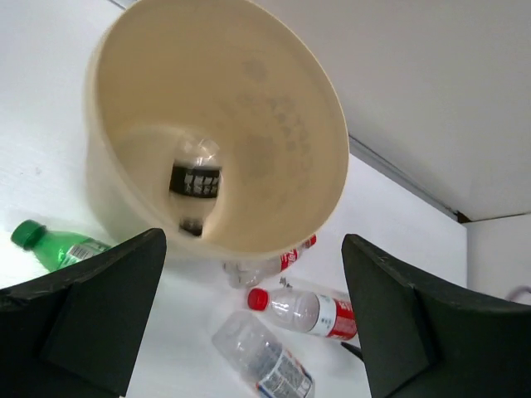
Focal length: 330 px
If the green bottle at <58, 250> were slid straight up to the top edge of the photo, would it still be in the right half?
no
Would cropping away the left half of the photo leave the green bottle at <58, 250> in it?
no
